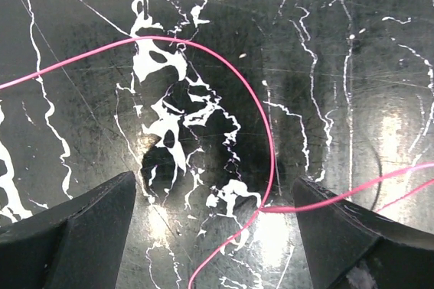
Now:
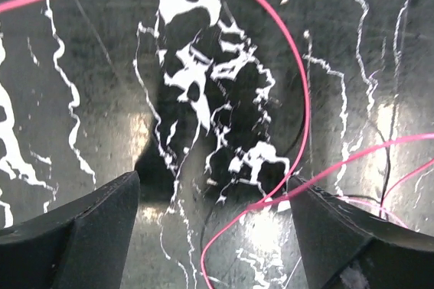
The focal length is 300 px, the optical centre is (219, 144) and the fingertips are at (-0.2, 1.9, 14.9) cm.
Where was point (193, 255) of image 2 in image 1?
[181, 285]
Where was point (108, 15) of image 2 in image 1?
[90, 78]
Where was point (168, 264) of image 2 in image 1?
out of view
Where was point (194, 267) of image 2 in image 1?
out of view
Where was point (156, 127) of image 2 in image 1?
[138, 171]
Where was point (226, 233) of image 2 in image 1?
[209, 263]
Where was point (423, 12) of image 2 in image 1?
[366, 58]
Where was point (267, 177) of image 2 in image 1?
[241, 211]
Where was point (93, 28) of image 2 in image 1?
[77, 90]
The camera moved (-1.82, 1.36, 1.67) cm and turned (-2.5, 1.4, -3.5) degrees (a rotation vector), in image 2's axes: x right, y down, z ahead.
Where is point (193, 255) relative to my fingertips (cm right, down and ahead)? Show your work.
Same point in image 1: (181, 285)
Lens distortion: small
Corrected for the turn = (181, 285) rotated by (2.5, -1.4, 3.5) degrees = (166, 267)
Parallax in x = 166 − 193 = -27 px
Pixels from centre = 166 − 219 = -53 px
Depth = (focal length × move right − pixels from centre × move ahead) / parallax = (300 × (-1.82) − (-53) × 1.67) / (-27) = (-546 − (-88.51)) / (-27) = -457.49 / (-27) = 16.9 cm
Right of the camera = (x − centre x) × depth / focal length = (193 − 219) × 16.9 / 300 = -1.5 cm
Down from the camera = (y − centre y) × depth / focal length = (255 − 144) × 16.9 / 300 = 6.3 cm
Offset = (right, down, depth) − fingertips = (-1.5, 6.3, 16.9) − (-0.2, 1.9, 14.9) = (-1.3, 4.4, 2.0) cm
Is that point where the fingertips would close? no
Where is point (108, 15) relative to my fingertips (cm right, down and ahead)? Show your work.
Same point in image 1: (90, 78)
Lens distortion: small
Corrected for the turn = (90, 78) rotated by (2.5, -1.4, 3.5) degrees = (84, 55)
Parallax in y = 55 − 15 = 40 px
Pixels from centre = 55 − 144 = -89 px
Depth = (focal length × move down − pixels from centre × move ahead) / parallax = (300 × 1.36 − (-89) × 1.67) / 40 = (408 − (-148.63)) / 40 = 556.63 / 40 = 13.9 cm
Right of the camera = (x − centre x) × depth / focal length = (108 − 219) × 13.9 / 300 = -5.1 cm
Down from the camera = (y − centre y) × depth / focal length = (15 − 144) × 13.9 / 300 = -6.0 cm
Offset = (right, down, depth) − fingertips = (-5.1, -6.0, 13.9) − (-0.2, 1.9, 14.9) = (-4.9, -7.9, -1.0) cm
Is that point where the fingertips would close? no
